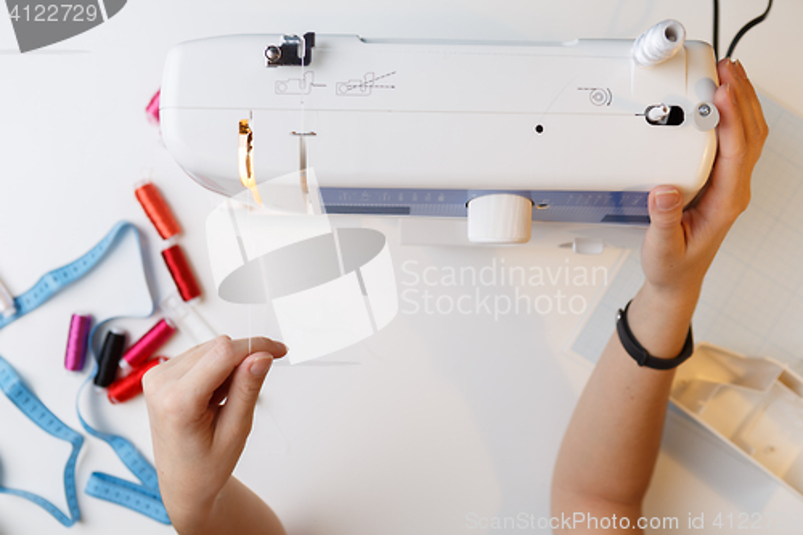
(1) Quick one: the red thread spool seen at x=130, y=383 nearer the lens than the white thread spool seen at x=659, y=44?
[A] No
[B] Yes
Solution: [A]
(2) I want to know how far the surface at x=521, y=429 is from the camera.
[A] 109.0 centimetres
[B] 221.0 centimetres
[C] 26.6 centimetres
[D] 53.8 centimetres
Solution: [D]
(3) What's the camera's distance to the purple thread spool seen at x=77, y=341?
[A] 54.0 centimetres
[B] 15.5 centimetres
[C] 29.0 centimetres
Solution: [A]
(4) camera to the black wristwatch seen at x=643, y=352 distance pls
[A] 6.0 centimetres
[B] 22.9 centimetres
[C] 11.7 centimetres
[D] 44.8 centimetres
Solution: [D]
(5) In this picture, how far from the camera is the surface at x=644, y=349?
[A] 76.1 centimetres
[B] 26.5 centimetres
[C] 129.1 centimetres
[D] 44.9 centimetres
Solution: [D]
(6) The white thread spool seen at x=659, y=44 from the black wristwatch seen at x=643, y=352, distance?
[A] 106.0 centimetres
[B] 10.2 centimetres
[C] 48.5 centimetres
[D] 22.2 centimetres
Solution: [D]
